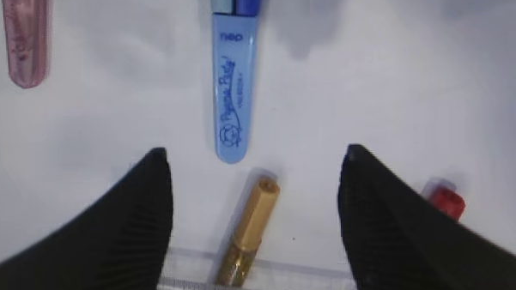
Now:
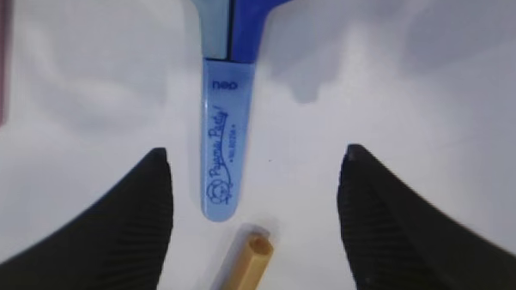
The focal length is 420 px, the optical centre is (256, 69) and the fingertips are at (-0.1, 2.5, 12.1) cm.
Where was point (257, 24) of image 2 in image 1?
out of view
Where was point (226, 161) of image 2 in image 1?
[235, 107]
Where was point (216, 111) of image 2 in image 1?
[225, 61]
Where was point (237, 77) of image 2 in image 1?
[242, 29]
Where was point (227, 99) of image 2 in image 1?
[234, 49]
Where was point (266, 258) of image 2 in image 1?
[274, 196]
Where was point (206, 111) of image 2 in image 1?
[216, 61]
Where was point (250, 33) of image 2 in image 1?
out of view
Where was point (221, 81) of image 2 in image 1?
[228, 33]
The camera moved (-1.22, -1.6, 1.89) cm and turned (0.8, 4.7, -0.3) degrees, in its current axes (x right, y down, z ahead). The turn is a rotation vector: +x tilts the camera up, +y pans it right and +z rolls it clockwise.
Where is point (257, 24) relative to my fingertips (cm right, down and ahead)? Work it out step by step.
Match in image 1: out of view, so can't triangulate
Depth ≈ 13.8 cm
Right of the camera = (x − centre x) × depth ÷ focal length = (257 − 256) × 13.8 ÷ 420 = 0.0 cm
Down from the camera = (y − centre y) × depth ÷ focal length = (24 − 69) × 13.8 ÷ 420 = -1.5 cm
Offset = (right, down, depth) − fingertips = (0.0, -1.5, 13.8) − (-0.1, 2.5, 12.1) = (0.1, -4.0, 1.7) cm
Between the fingers? no
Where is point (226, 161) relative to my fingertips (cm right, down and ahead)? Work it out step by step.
Match in image 1: (235, 107)
Lens distortion: small
Corrected for the turn = (235, 107) rotated by (-0.8, -4.7, 0.3) degrees = (200, 113)
Disparity in y = 113 − 161 = -48 px
Pixels from centre = 113 − 69 = 44 px
Depth = (focal length × move down − pixels from centre × move ahead) ÷ disparity = (420 × (-1.6) − 44 × 1.89) ÷ (-48) = (-672 − 83.16) ÷ (-48) = -755.16 ÷ (-48) = 15.7 cm
Right of the camera = (x − centre x) × depth ÷ focal length = (226 − 256) × 15.7 ÷ 420 = -1.1 cm
Down from the camera = (y − centre y) × depth ÷ focal length = (161 − 69) × 15.7 ÷ 420 = 3.4 cm
Offset = (right, down, depth) − fingertips = (-1.1, 3.4, 15.7) − (-0.1, 2.5, 12.1) = (-1.0, 0.9, 3.6) cm
Between the fingers? no
